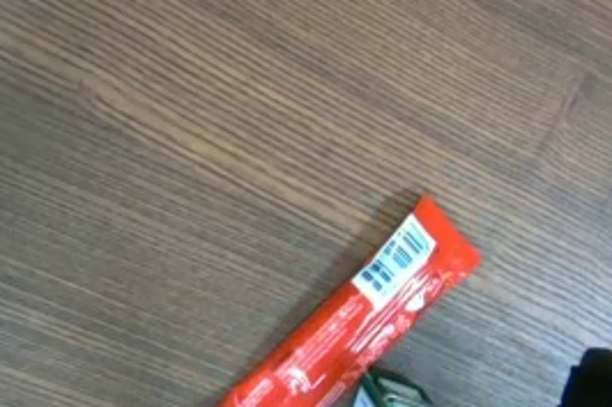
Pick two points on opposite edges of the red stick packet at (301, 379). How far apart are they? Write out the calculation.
Real size ≈ 2.7 cm
Opposite edges: (274, 352), (328, 406)
Size in the image = √((328 - 274)² + (406 - 352)²) = 76 px
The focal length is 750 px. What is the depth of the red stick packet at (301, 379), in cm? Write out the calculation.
Depth = focal length · real size / size in the image = 750 · 2.7 / 76 = 26.6 cm
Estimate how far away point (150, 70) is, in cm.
25.7
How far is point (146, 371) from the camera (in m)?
0.27
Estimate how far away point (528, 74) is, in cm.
27.9
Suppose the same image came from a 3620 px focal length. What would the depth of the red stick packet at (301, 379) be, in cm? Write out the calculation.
Depth = focal length · real size / size in the image = 3620 · 2.7 / 76 = 128.6 cm
